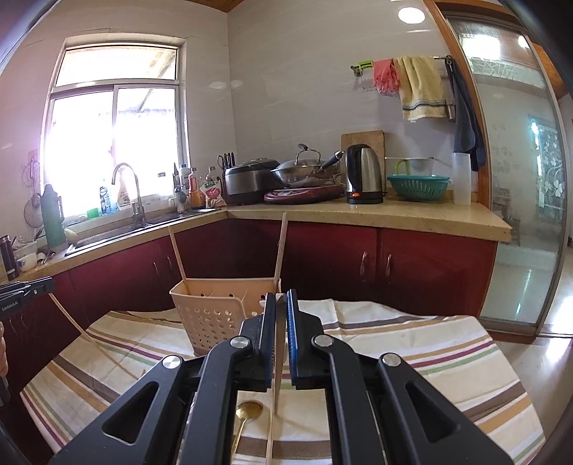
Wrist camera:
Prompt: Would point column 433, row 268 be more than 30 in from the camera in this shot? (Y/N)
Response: N

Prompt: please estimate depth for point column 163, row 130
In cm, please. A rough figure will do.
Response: ~131 cm

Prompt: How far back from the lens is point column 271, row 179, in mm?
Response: ~1138 mm

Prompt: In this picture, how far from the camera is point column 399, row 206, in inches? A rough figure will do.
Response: ~27 in

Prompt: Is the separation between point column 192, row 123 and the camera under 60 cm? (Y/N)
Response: N

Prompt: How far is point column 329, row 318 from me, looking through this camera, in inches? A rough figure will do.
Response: ~19 in

